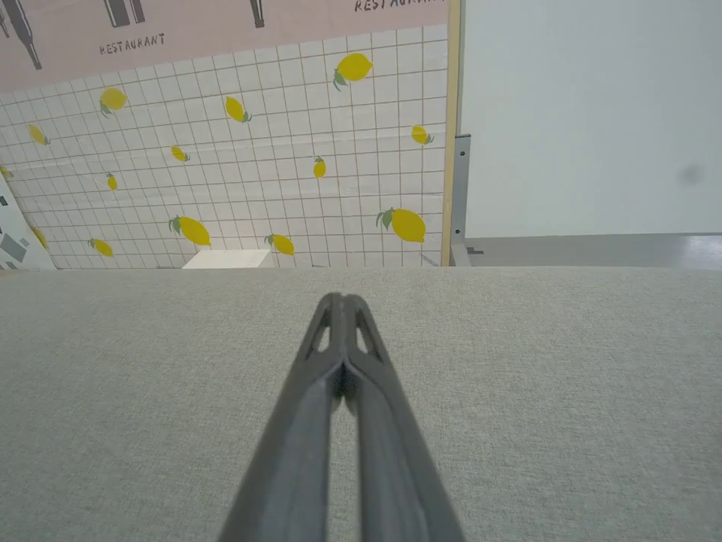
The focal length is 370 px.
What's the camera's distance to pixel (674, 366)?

27.3 cm.

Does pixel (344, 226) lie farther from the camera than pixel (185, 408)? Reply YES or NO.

YES.

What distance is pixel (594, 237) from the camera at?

105.0 cm.

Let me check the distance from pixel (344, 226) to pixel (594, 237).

68.0 cm.

